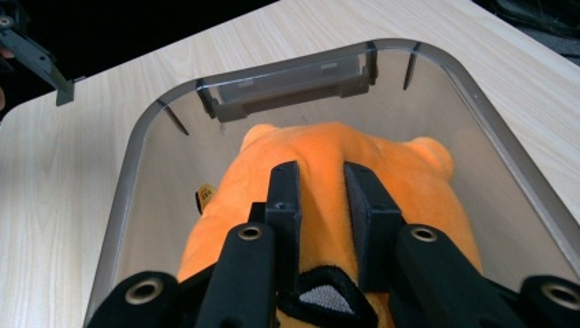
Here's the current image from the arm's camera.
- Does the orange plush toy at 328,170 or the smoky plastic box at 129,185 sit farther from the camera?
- The smoky plastic box
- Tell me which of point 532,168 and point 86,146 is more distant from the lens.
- Point 86,146
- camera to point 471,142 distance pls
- 13.0 cm
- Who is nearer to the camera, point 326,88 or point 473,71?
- Point 326,88
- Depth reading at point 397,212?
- 7.1 cm
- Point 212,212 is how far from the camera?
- 10.7 cm
